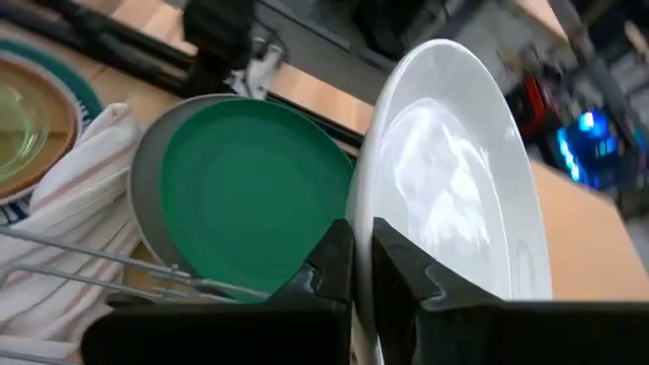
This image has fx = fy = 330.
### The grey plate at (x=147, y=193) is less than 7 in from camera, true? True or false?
false

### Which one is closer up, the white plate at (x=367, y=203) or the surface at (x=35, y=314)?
the white plate at (x=367, y=203)

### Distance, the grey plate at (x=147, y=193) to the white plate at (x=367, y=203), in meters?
about 0.282 m

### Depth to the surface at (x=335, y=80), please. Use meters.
about 2.082 m

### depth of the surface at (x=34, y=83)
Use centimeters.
about 36.7 cm

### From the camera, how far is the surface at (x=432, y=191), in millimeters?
about 175 mm

